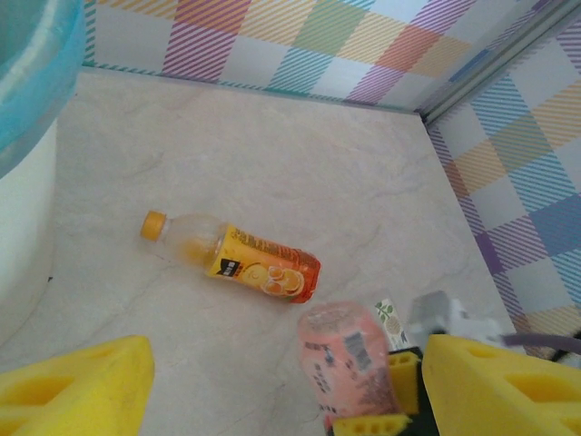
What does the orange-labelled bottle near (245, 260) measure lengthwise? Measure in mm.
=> Best guess, 203 millimeters.
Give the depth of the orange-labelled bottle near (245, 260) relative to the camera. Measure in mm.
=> About 382 millimeters.
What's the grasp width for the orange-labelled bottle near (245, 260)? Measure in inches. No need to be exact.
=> It's about 2 inches across.
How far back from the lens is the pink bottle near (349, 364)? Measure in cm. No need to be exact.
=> Maybe 26 centimeters.
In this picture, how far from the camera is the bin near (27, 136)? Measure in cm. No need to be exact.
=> 11 centimeters.
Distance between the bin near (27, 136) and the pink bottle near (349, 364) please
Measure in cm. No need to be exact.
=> About 24 centimeters apart.
